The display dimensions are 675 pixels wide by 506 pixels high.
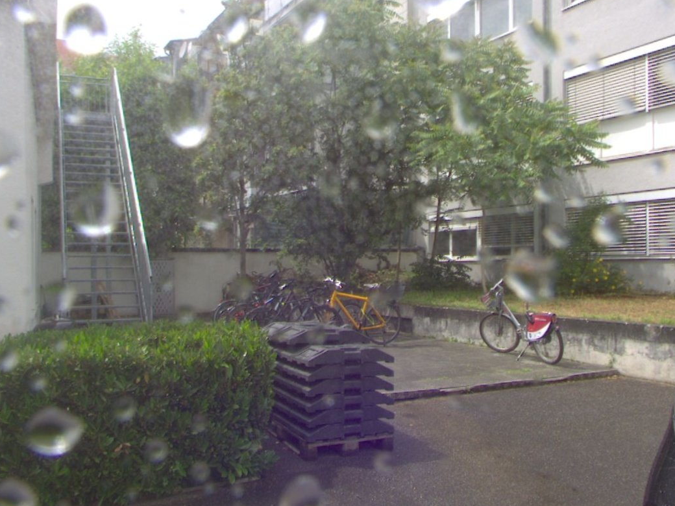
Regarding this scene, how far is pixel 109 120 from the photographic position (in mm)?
13453

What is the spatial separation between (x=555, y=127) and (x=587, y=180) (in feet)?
9.64

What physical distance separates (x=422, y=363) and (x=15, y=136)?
588 centimetres

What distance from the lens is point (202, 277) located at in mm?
17615

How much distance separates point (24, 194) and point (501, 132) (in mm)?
9505

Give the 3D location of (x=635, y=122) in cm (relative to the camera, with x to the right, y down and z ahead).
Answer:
(663, -280, 1466)

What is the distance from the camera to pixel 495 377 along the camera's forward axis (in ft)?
26.4

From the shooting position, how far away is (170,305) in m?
16.5

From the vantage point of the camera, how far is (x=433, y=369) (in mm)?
8696

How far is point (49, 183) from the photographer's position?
11053 millimetres

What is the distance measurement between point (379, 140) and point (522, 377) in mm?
7145

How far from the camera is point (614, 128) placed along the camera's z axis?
595 inches

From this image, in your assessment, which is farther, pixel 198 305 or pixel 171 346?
pixel 198 305

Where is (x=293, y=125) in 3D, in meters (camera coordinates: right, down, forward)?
(-0.99, -2.71, 14.11)

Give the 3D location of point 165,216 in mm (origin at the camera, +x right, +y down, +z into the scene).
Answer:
(-4525, -903, 16597)

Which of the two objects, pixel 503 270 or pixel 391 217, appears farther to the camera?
pixel 503 270

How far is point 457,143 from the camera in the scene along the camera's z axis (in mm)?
12103

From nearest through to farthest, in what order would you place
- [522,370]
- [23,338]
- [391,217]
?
[23,338] → [522,370] → [391,217]

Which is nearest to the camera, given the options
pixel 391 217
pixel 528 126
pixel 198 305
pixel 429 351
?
pixel 429 351

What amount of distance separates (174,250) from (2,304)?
11.8 meters

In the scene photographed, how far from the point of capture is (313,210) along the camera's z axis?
1437 cm

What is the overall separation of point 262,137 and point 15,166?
28.6 feet

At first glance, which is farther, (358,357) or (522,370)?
(522,370)
